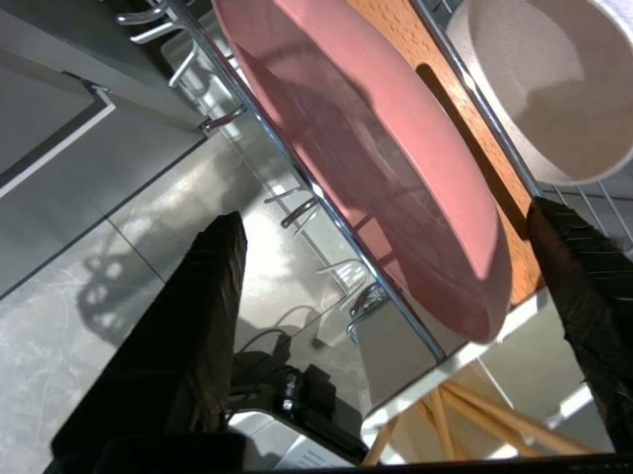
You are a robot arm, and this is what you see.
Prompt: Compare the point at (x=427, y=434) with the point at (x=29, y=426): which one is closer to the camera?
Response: The point at (x=427, y=434)

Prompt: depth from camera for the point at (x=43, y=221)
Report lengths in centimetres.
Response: Around 56.7 cm

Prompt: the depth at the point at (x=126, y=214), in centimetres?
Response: Around 79.2 cm

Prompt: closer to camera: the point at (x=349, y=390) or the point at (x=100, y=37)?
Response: The point at (x=100, y=37)

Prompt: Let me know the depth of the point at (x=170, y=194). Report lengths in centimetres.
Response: Around 78.1 cm

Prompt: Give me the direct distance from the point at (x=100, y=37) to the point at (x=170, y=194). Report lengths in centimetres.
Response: Around 44.5 cm

